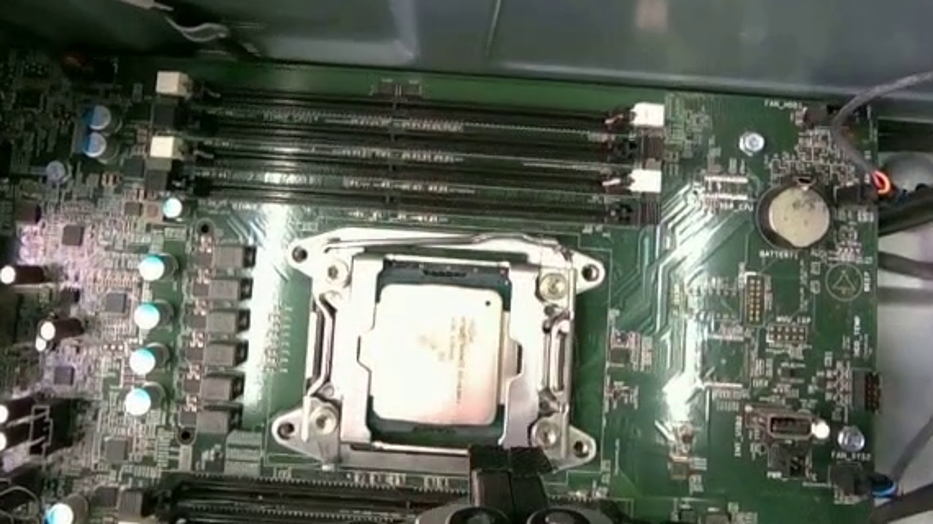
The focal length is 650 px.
In which direction, right or left, would the round coin battery at 794,215 travel across the frame if it were brought toward the middle?
[A] left [B] right
[A]
Sorting detections by x ascending, would the round coin battery at 794,215 come after or before an object sitting exactly at the image centre?
[A] after [B] before
[A]
